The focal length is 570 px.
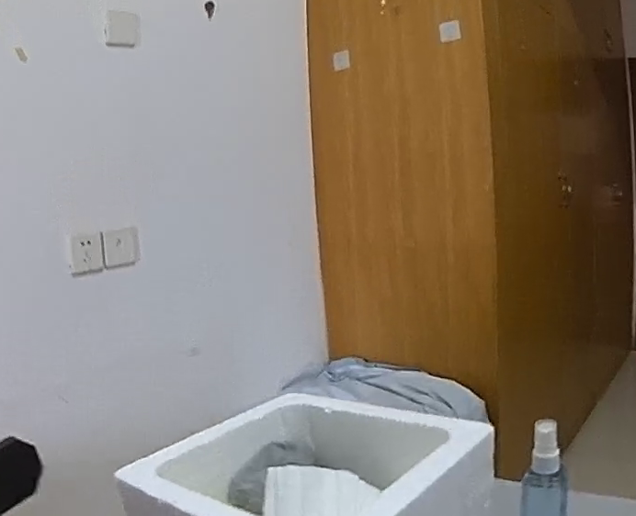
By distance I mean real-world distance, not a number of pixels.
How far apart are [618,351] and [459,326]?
2029mm

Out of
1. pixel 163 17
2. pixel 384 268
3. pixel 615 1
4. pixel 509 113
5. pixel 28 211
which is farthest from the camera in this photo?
pixel 615 1

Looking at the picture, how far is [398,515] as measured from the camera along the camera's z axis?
24.1 cm

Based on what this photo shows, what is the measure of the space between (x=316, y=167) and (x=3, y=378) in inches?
43.92

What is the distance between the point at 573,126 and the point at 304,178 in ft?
3.705

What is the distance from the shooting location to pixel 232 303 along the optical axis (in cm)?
151.8

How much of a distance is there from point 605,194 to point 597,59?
72.4 cm

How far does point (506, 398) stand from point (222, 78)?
1212mm

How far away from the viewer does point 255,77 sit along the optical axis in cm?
158.2

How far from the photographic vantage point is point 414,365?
5.364ft

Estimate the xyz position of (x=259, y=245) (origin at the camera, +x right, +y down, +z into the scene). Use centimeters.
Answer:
(-16.6, -3.8, 160.4)

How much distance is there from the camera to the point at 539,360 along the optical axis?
175.0 cm

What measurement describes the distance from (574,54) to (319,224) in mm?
1387

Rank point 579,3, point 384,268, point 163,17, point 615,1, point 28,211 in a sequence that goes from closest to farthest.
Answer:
1. point 28,211
2. point 163,17
3. point 384,268
4. point 579,3
5. point 615,1

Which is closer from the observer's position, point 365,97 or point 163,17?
point 163,17

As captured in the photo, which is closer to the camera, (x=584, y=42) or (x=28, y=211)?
(x=28, y=211)

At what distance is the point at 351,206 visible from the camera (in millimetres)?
1709

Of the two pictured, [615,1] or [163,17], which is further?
[615,1]

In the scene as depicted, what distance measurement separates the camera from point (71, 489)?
1104mm

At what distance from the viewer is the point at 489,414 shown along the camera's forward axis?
4.872ft

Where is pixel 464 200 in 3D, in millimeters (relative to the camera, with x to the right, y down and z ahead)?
(384, -161, 1471)

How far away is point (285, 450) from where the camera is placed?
0.402 m

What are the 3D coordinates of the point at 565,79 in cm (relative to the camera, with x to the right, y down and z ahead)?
(92.9, -74.9, 200.3)
